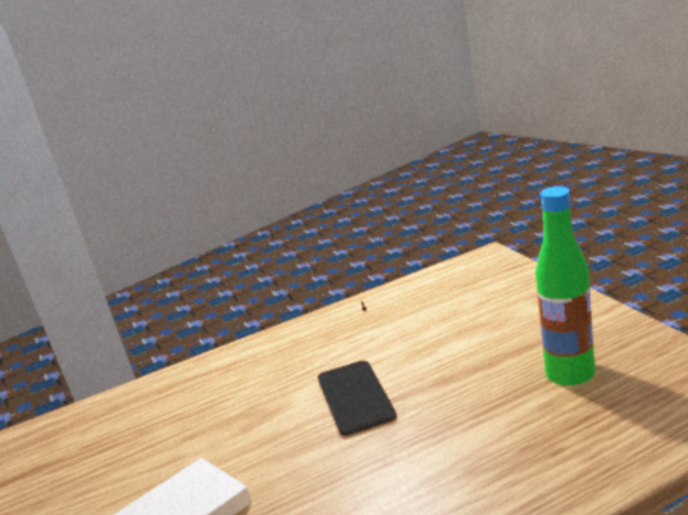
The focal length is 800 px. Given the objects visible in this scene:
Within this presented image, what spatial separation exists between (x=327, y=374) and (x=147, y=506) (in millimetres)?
284

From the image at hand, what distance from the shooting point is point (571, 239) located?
2.803 feet

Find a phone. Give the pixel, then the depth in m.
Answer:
(356, 398), 0.963 m

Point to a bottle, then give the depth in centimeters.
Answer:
[563,296], 86.2 centimeters

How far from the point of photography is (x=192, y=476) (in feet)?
2.85

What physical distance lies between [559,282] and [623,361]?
0.519 feet

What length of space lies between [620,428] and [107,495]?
56.5 cm

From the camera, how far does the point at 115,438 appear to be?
3.312 ft

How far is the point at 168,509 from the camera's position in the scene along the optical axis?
824mm

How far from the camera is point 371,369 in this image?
1017 millimetres

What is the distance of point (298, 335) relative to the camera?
1157 millimetres

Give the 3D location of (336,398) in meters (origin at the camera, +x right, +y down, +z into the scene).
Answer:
(-0.009, 0.172, 0.972)

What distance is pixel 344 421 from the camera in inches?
36.41

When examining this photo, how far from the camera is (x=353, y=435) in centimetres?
91.0

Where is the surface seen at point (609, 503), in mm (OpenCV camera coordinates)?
(249, 232, 724)
